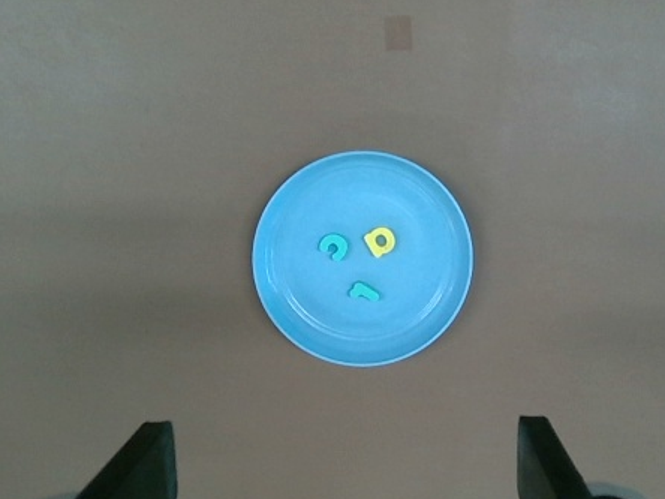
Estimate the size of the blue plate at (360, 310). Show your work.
Real size ≈ 19.9 cm
Edges: (253, 259), (472, 259)
Size in the image = 472 − 253 = 219 px
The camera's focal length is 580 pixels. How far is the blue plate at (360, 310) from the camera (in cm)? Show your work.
Depth = focal length × real size ÷ size in the image = 580 × 19.9 ÷ 219 = 52.7 cm
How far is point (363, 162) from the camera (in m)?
0.526
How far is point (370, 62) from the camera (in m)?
0.522
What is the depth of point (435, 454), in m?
0.585
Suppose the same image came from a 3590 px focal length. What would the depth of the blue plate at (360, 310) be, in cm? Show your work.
Depth = focal length × real size ÷ size in the image = 3590 × 19.9 ÷ 219 = 326.2 cm
